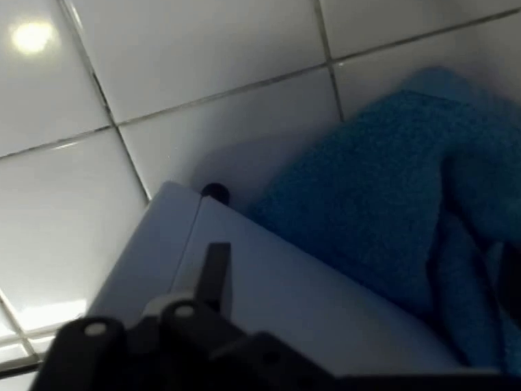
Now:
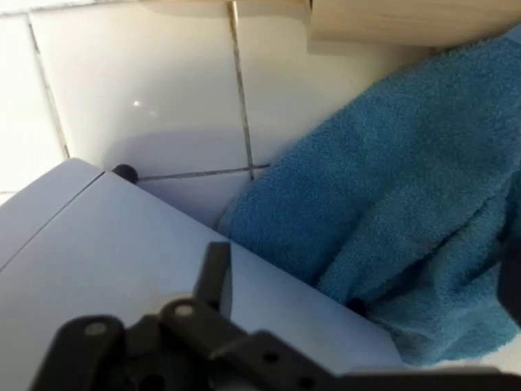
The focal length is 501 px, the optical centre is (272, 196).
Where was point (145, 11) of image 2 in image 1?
out of view
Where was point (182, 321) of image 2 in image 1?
on the gripper
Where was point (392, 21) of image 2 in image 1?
out of view
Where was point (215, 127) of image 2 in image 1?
[276, 15]
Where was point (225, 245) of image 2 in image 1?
on the gripper
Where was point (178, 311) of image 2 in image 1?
on the gripper
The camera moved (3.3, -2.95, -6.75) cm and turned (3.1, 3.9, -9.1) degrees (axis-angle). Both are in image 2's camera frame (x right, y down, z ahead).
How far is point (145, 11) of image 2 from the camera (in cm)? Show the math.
Same point in image 1: out of view, so can't triangulate
Depth by eye ≈ 27.7 cm
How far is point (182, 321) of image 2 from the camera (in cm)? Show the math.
Same point in image 1: it moves with the camera, so can't triangulate
Depth by eye ≈ 11.2 cm
